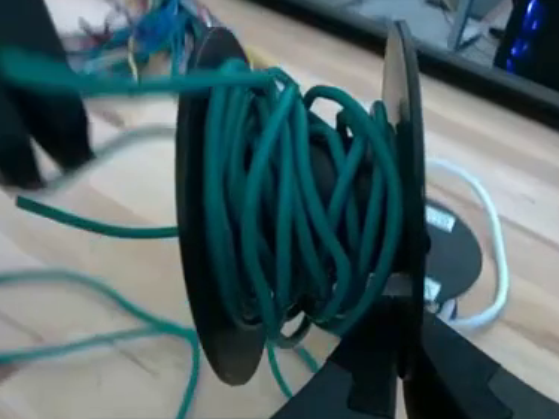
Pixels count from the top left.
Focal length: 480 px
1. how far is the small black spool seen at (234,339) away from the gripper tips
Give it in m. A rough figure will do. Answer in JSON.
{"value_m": 0.04}
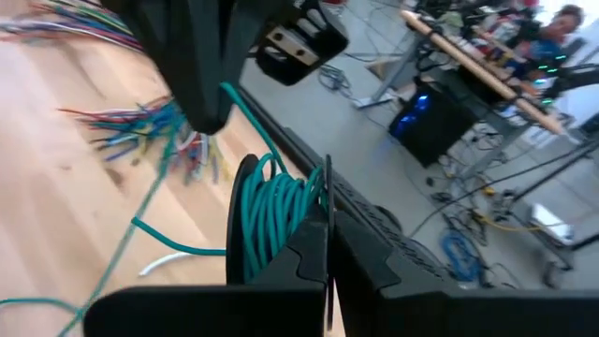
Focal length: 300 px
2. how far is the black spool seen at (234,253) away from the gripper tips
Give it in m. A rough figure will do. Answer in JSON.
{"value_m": 0.04}
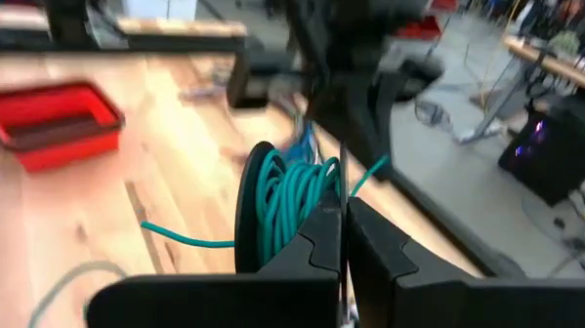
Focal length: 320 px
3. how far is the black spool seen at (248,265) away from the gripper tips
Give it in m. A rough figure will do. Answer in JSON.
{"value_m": 0.04}
